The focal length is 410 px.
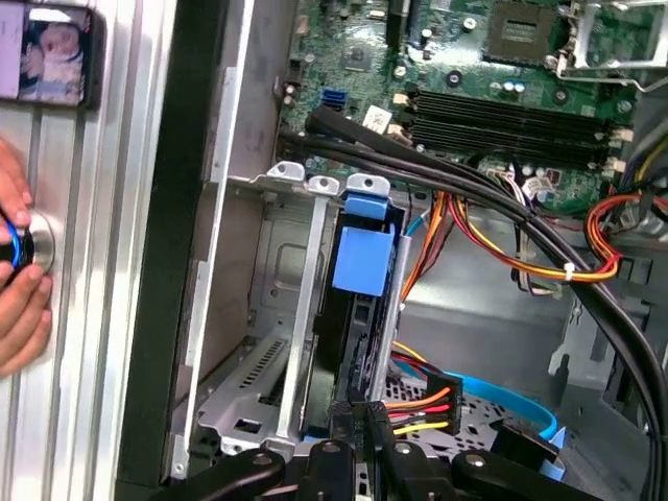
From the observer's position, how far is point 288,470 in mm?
106

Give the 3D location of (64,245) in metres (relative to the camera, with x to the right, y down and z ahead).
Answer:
(-0.232, -0.008, 0.352)

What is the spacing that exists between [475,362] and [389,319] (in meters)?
0.179

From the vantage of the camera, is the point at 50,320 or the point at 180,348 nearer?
the point at 180,348

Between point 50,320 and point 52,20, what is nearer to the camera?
point 52,20

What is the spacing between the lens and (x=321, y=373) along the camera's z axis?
0.589 feet

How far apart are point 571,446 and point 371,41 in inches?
12.19

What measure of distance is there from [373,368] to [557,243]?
0.433 feet

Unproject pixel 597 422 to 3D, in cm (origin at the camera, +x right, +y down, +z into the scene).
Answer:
(17.0, 10.8, 26.4)

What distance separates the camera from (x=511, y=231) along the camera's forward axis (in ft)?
1.025

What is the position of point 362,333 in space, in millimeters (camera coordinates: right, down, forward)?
(12, 34, 179)

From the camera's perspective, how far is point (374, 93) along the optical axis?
11.73 inches

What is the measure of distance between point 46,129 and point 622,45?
0.445 meters

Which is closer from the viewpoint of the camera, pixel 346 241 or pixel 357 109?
pixel 346 241

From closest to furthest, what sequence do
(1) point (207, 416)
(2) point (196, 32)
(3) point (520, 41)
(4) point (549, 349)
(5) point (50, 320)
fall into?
(2) point (196, 32)
(1) point (207, 416)
(3) point (520, 41)
(4) point (549, 349)
(5) point (50, 320)

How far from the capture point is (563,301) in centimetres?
31.6

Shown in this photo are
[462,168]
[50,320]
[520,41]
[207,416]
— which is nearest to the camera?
[207,416]

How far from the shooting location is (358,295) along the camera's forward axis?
0.176m

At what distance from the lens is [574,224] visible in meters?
0.293

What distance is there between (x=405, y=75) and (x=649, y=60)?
15.6 cm

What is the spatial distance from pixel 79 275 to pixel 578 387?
40.6cm

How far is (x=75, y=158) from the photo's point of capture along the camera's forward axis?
1.125 feet

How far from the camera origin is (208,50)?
15.2cm
